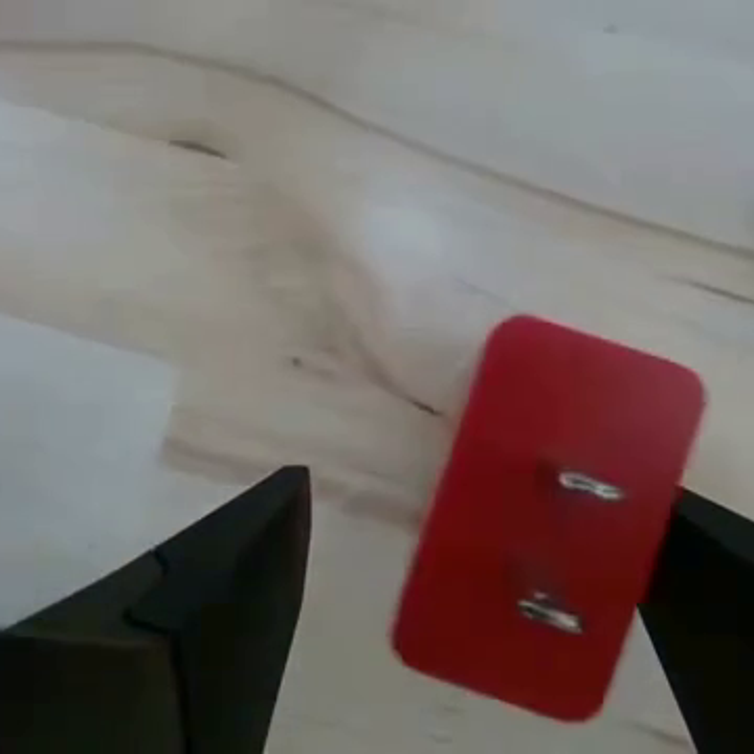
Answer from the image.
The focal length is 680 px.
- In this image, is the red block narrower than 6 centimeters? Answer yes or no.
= Yes.
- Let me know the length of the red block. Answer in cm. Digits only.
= 4.6
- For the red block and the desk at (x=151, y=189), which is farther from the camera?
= desk
